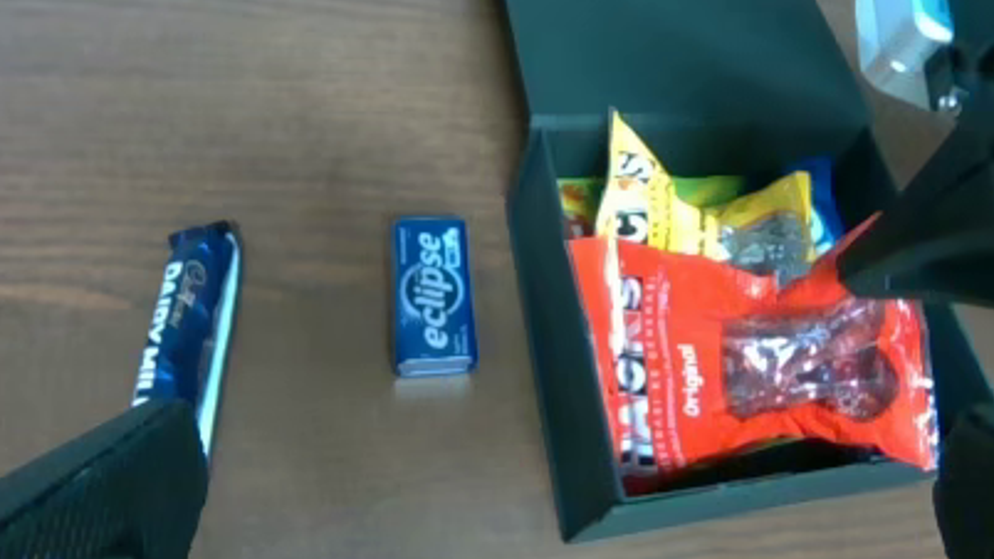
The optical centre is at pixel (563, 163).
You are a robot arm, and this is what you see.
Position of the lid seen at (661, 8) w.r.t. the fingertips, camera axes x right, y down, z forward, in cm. (5.6, -12.2, 37.0)
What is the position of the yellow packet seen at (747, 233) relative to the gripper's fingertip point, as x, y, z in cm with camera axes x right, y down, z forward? (9.5, 0.3, 32.1)
